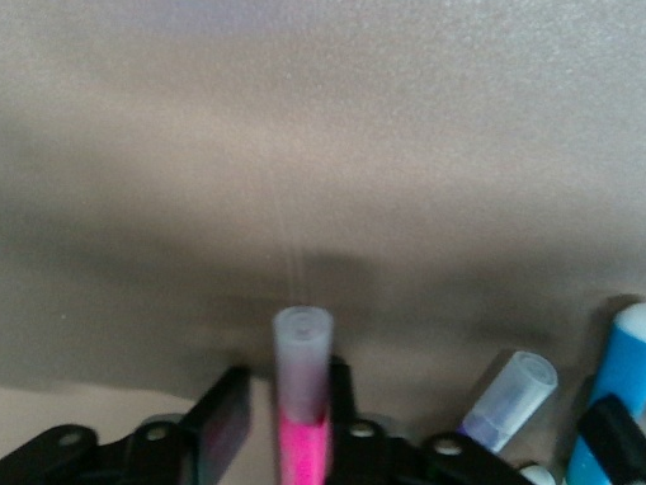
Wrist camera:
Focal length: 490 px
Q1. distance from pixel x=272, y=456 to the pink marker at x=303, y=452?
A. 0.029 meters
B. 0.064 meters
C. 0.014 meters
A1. A. 0.029 meters

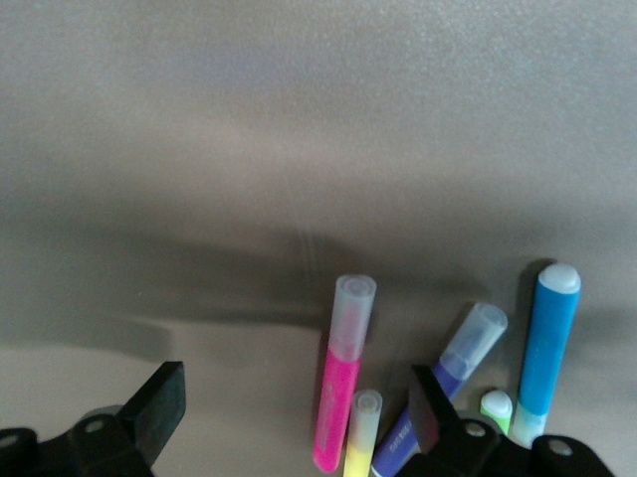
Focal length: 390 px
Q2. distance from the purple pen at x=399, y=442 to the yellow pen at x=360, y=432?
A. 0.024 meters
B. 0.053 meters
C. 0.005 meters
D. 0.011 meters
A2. A. 0.024 meters

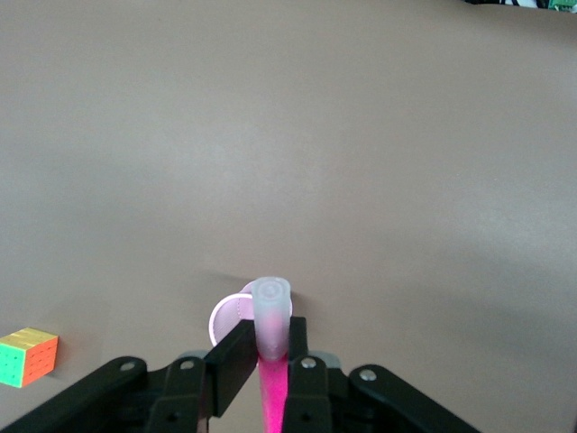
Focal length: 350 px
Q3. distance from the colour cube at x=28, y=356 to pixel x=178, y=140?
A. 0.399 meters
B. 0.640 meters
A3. A. 0.399 meters

